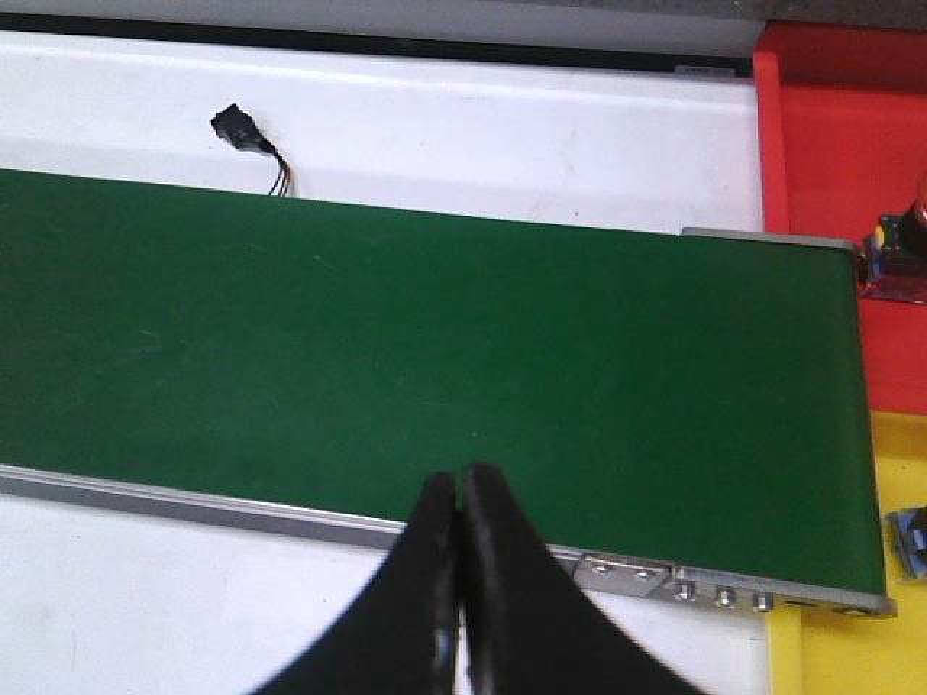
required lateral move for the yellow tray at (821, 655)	right
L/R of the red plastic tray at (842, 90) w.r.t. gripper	right
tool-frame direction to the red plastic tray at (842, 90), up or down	up
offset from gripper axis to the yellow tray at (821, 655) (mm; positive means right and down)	154, 171
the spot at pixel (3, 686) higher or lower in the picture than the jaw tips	lower
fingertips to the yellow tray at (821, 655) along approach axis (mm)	147
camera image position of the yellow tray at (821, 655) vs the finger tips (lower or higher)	lower
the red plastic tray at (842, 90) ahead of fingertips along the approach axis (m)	0.380
